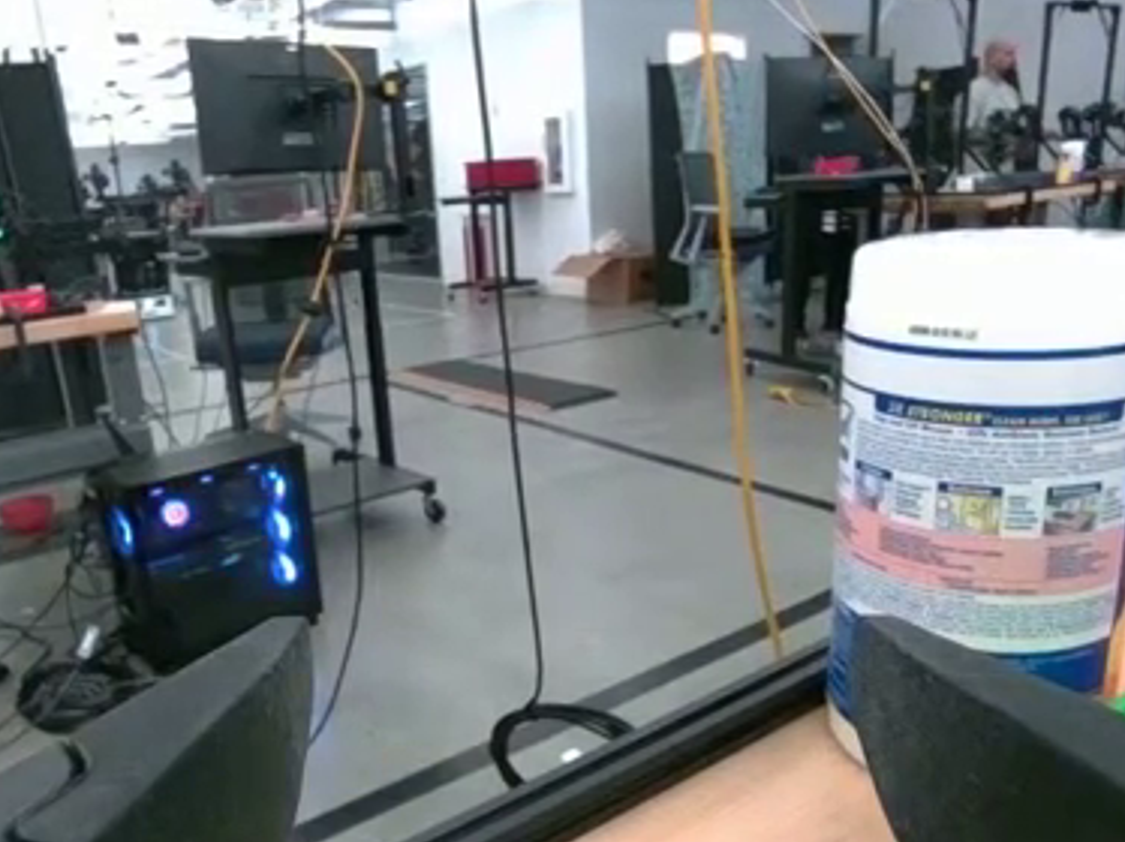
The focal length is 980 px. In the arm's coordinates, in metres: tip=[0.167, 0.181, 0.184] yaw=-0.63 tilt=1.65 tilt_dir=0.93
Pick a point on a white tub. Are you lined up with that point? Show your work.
White tub: pixel (1009, 485)
Where the gripper would land if lowered straight down: below the image
Error right in the image: about 0.162 m
Error up in the image: about 0.212 m
Image right, in the arm's axes = (cos(yaw), sin(yaw)) = (cos(-0.63), sin(-0.63)) = (0.808, -0.589)
Image up, in the arm's axes = (-sin(yaw), cos(yaw)) = (0.589, 0.808)
Move = error right * image right + error up * image up = 0.162 * (0.808, -0.589) + 0.212 * (0.589, 0.808) = (0.256, 0.076) m
New position = tip + move = (0.167, 0.181) + (0.256, 0.076) = (0.423, 0.257) m
Length of the move = sqrt(0.256^2 + 0.076^2) = 0.267 m
Lined up (within 0.02 m)? 0.267 >= 0.02, so no
